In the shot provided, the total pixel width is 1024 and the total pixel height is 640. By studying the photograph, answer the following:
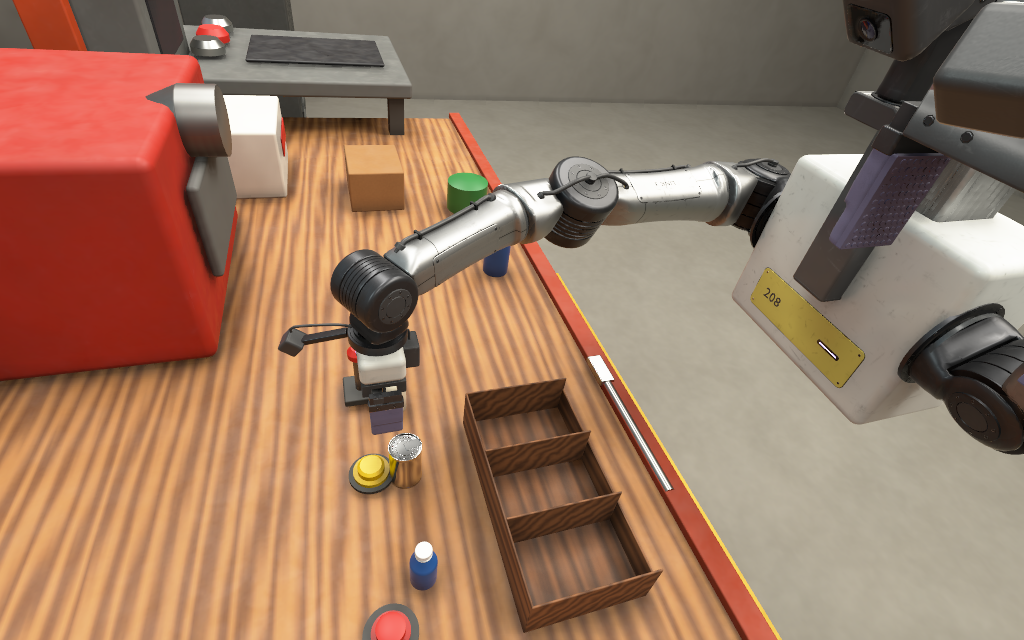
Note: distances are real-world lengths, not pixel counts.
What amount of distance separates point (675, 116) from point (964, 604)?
4.42 m

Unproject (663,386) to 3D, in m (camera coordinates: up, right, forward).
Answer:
(-0.284, 0.647, 2.208)

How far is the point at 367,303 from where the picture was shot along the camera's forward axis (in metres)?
0.54

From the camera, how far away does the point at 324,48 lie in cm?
180.9

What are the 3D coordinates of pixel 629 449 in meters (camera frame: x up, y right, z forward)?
(-0.225, 0.204, 0.898)

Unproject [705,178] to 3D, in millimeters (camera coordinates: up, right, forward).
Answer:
(226, 308, 825)

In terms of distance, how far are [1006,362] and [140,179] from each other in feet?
3.54

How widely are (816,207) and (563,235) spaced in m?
0.36

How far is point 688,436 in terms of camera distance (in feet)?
6.62

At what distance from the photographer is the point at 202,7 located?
2.34 m

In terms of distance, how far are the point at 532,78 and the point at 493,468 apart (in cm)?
459.6

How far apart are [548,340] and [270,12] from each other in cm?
233.5

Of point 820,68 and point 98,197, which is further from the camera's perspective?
point 820,68

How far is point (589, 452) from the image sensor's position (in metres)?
0.83

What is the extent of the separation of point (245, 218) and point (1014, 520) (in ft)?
9.08

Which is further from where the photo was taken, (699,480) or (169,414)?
(699,480)

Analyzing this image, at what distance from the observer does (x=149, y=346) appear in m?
0.88

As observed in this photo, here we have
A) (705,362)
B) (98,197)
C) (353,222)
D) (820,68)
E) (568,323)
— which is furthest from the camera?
(820,68)

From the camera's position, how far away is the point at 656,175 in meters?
0.79

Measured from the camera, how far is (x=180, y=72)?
961mm

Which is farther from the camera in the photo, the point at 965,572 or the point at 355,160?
the point at 965,572

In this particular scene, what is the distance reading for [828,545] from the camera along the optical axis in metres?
1.73

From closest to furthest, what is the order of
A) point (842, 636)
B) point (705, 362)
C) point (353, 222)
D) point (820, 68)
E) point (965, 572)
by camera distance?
point (353, 222), point (842, 636), point (965, 572), point (705, 362), point (820, 68)
